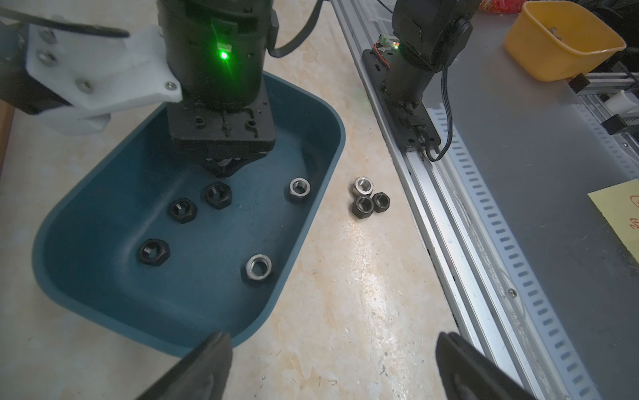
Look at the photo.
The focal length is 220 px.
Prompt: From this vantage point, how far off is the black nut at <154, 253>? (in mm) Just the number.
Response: 207

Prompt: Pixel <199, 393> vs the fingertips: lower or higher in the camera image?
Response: lower

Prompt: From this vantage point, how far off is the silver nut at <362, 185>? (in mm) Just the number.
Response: 285

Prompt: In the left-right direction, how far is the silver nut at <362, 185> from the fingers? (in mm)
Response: 46 to the right

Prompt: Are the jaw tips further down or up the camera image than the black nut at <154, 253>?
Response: down

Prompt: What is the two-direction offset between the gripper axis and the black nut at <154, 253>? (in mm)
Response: 160 to the left and 38 down

